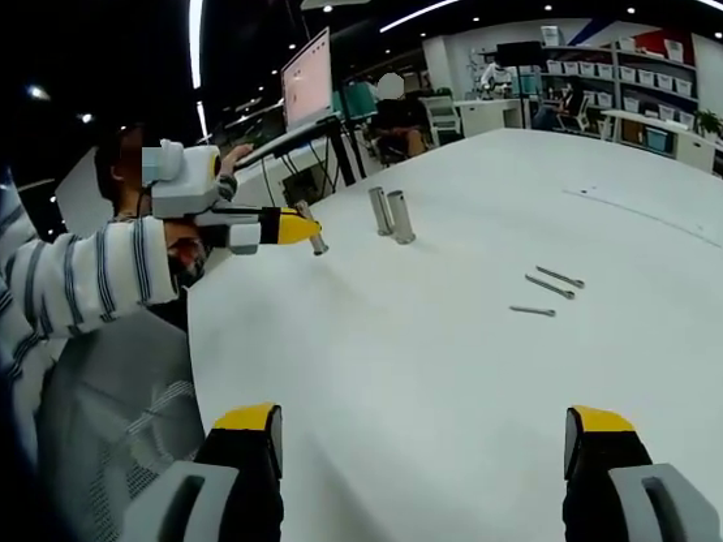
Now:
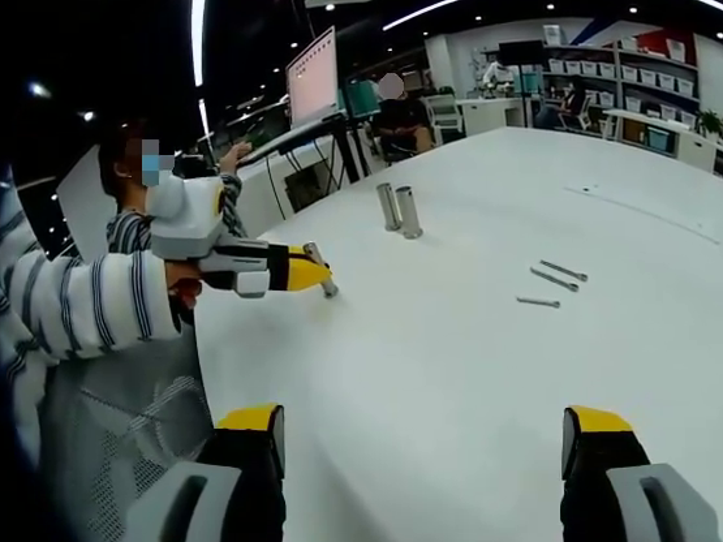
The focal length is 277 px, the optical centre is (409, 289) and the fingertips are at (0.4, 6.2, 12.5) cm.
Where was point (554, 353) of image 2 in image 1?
[548, 363]
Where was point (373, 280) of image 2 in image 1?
[365, 286]
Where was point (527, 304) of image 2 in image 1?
[522, 313]
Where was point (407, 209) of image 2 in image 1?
[399, 213]
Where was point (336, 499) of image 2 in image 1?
[335, 499]
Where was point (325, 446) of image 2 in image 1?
[323, 446]
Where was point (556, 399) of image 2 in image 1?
[554, 400]
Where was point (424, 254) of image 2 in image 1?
[417, 260]
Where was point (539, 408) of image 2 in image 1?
[537, 411]
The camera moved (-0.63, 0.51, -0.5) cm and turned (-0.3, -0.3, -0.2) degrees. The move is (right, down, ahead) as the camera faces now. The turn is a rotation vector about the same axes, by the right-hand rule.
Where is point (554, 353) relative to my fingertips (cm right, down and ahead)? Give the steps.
In image 1: (548, 363)
Lens distortion: too large to triangulate
Depth by eye ≈ 18.2 cm
Right of the camera ≈ 10.8 cm
Down from the camera ≈ 4.8 cm
From the fingertips = (right, down, depth) − fingertips = (10.8, 4.8, 18.2) − (0.4, 6.2, 12.5) = (10.4, -1.4, 5.7) cm
If I closed now, would that point be between the fingertips? no
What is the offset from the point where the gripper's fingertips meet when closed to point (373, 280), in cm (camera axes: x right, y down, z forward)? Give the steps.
In image 1: (365, 286)
Lens distortion: small
Corrected for the turn = (365, 286) rotated by (0.3, 0.3, 0.2) degrees = (366, 284)
Parallax in x = 366 − 373 = -7 px, too small to triangulate
Depth by eye ≈ 30.0 cm
Right of the camera = (x − centre x) × depth ÷ focal length = (373 − 409) × 30.0 ÷ 277 = -3.9 cm
Down from the camera = (y − centre y) × depth ÷ focal length = (280 − 289) × 30.0 ÷ 277 = -1.0 cm
From the fingertips = (right, down, depth) − fingertips = (-3.9, -1.0, 30.0) − (0.4, 6.2, 12.5) = (-4.3, -7.2, 17.5) cm
If I closed now, would that point be between the fingertips? no
